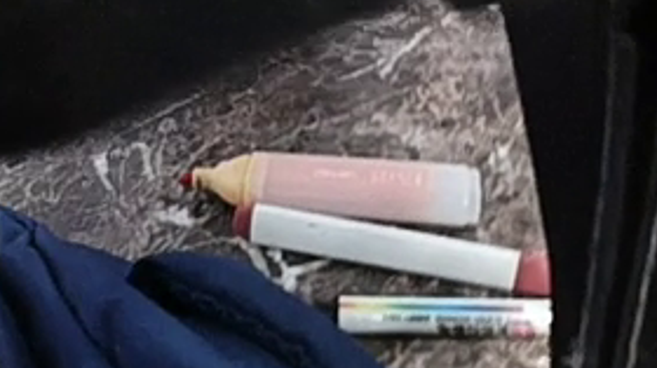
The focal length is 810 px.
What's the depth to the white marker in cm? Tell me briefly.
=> Approximately 25.5 cm.
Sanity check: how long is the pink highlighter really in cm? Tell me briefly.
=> Best guess, 10.0 cm.
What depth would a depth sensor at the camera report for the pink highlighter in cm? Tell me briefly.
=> That's 26.6 cm.
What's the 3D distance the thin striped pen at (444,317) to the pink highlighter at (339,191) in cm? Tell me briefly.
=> Approximately 6.0 cm.
